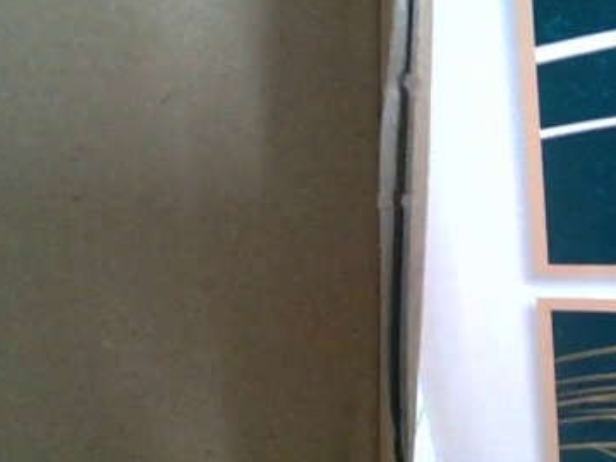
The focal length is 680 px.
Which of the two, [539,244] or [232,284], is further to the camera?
[539,244]

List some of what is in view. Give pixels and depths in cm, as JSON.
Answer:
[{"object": "raised wall", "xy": [102, 205], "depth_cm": 9.3}]

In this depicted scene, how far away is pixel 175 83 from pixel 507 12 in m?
0.396

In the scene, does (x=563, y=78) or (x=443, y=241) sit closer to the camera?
(x=563, y=78)

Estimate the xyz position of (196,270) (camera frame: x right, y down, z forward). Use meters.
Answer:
(-0.015, 0.006, 0.095)

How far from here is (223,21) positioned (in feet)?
0.320

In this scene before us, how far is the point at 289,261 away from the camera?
0.097 m

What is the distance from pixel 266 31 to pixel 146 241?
0.034 metres

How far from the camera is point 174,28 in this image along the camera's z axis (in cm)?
9.6

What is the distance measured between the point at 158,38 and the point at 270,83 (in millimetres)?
16

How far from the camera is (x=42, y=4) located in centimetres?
9.3

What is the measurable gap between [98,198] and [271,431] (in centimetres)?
4.0

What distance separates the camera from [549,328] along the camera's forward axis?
1.782 feet

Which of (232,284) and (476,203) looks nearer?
(232,284)

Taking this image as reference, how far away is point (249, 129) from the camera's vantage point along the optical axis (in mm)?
97

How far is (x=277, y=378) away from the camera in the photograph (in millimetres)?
96

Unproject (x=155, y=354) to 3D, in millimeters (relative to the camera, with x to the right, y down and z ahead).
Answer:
(-21, 17, 94)

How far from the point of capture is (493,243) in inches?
20.66
